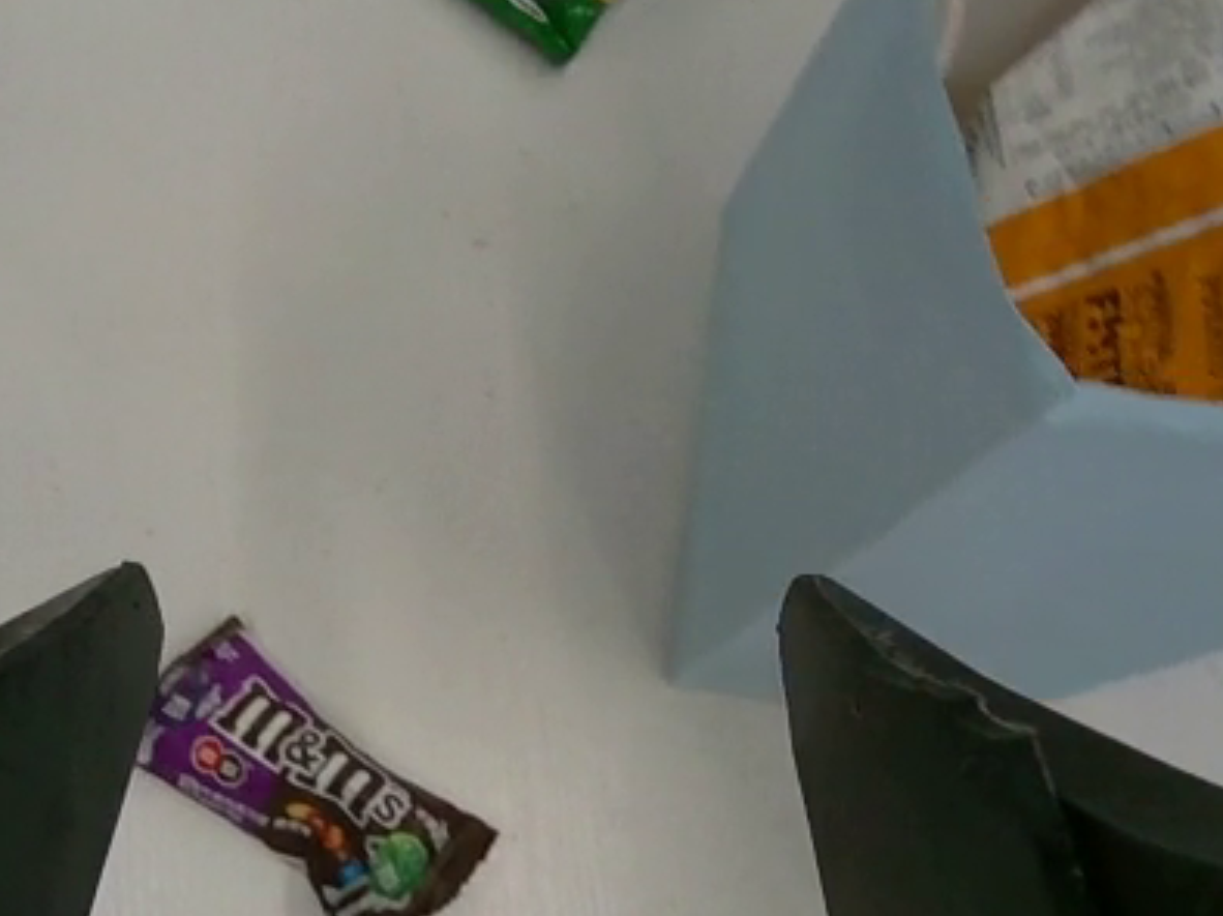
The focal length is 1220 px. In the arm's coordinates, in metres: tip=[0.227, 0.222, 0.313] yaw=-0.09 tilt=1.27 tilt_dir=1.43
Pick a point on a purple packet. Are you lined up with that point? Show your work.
Purple packet: pixel (383, 852)
Where the gripper would land if it went straight down: (359, 813)
Gap right in the picture ≈ 0.008 m
Gap up in the picture ≈ -0.011 m
Picture right, in the arm's axes = (cos(yaw), sin(yaw)) = (cos(-0.09), sin(-0.09)) = (0.996, -0.090)
Picture up, in the arm's axes = (-sin(yaw), cos(yaw)) = (0.090, 0.996)
Move = gap right * picture right + gap up * picture up = 0.008 * (0.996, -0.090) + (-0.011) * (0.090, 0.996) = (0.007, -0.012) m
New position = tip + move = (0.227, 0.222) + (0.007, -0.012) = (0.234, 0.210) m
Length of the move = sqrt(0.007^2 + (-0.012)^2) = 0.014 m
Lined up (within 0.02 m)? 0.014 < 0.02, so yes
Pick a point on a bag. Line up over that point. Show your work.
Bag: pixel (1081, 535)
Where the gripper would land if it went straight down: (359, 813)
Gap right in the picture ≈ 0.145 m
Gap up in the picture ≈ 0.045 m
Picture right, in the arm's axes = (cos(yaw), sin(yaw)) = (cos(-0.09), sin(-0.09)) = (0.996, -0.090)
Picture up, in the arm's axes = (-sin(yaw), cos(yaw)) = (0.090, 0.996)
Move = gap right * picture right + gap up * picture up = 0.145 * (0.996, -0.090) + 0.045 * (0.090, 0.996) = (0.148, 0.032) m
New position = tip + move = (0.227, 0.222) + (0.148, 0.032) = (0.375, 0.254) m
Length of the move = sqrt(0.148^2 + 0.032^2) = 0.151 m
Lined up to begin with (within 0.02 m)? 0.151 >= 0.02, so no
